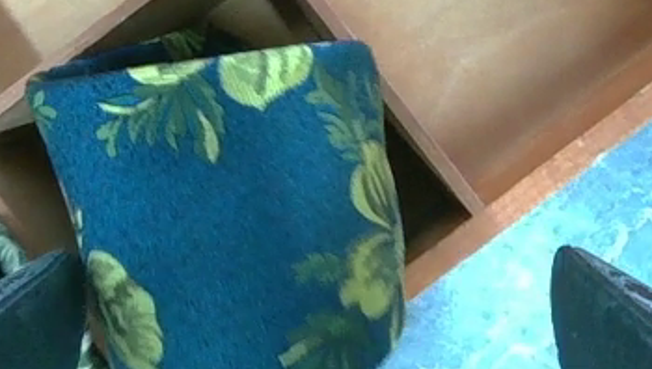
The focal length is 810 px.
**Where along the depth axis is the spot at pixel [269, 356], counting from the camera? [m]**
Around 0.129 metres.

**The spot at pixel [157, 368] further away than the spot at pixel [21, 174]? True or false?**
False.

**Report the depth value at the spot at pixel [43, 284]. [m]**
It's about 0.127 metres away.

